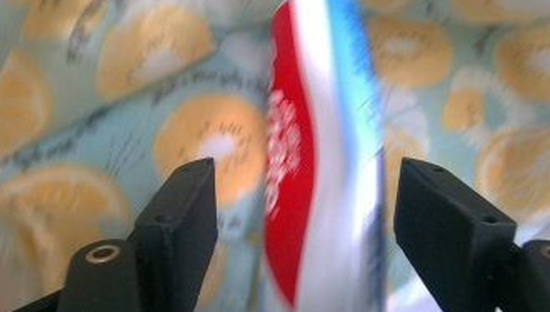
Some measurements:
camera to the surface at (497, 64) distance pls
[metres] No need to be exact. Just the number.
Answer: 0.17
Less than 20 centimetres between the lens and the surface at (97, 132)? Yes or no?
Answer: Yes.
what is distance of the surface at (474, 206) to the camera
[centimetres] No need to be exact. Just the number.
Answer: 7
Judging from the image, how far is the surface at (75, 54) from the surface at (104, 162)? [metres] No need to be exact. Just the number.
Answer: 0.05
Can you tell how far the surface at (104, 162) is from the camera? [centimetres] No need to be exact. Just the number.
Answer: 13
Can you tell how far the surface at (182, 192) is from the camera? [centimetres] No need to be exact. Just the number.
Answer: 8
